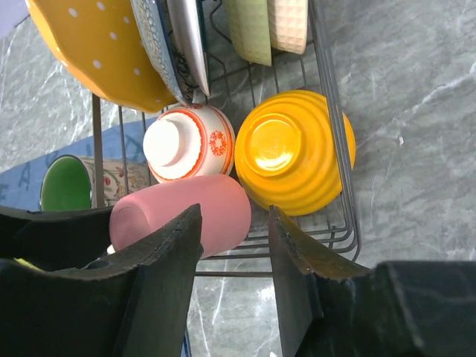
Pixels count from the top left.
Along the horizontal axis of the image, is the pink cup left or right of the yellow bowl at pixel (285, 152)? left
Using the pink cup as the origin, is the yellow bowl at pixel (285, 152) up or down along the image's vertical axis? up
